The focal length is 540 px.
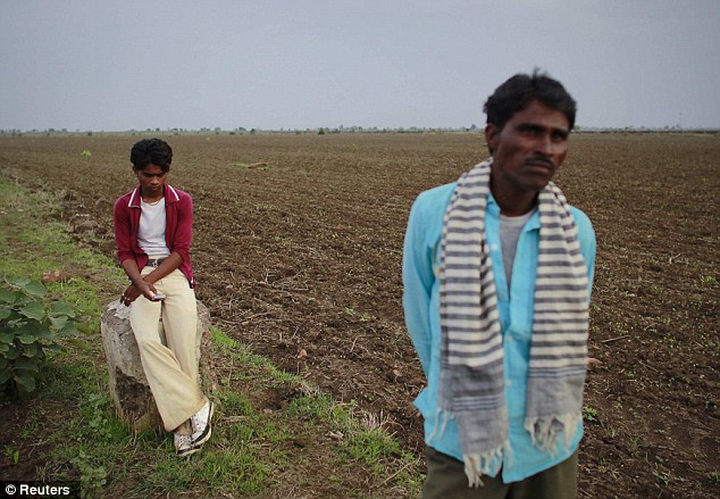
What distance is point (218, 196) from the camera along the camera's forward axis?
13328 millimetres

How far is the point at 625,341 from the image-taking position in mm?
5145

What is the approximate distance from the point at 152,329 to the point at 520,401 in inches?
88.9

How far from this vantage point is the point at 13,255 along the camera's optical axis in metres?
7.57

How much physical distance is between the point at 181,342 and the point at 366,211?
8.13 meters

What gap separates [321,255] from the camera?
7.80m

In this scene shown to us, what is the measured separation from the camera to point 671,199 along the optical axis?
13102mm

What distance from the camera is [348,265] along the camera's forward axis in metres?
7.35

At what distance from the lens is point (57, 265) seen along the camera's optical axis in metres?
7.08

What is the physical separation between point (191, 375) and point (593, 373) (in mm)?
3306

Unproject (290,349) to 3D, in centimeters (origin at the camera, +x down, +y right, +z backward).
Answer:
(90, -63, -485)

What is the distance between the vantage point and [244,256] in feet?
25.8

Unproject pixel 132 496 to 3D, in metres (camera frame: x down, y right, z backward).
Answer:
(1.33, -1.22, -2.89)

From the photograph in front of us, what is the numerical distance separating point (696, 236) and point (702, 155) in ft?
76.2

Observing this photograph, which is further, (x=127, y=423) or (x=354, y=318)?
(x=354, y=318)

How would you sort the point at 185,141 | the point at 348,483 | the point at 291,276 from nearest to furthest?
the point at 348,483
the point at 291,276
the point at 185,141

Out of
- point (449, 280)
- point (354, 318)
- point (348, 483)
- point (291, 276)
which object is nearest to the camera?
point (449, 280)

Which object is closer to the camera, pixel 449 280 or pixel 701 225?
pixel 449 280

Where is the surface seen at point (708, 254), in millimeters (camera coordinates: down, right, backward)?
(70, 5377, -8297)

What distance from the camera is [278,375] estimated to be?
165 inches

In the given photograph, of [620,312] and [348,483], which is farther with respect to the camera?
[620,312]

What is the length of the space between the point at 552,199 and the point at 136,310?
253 centimetres

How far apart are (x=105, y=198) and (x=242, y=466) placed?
38.6 feet
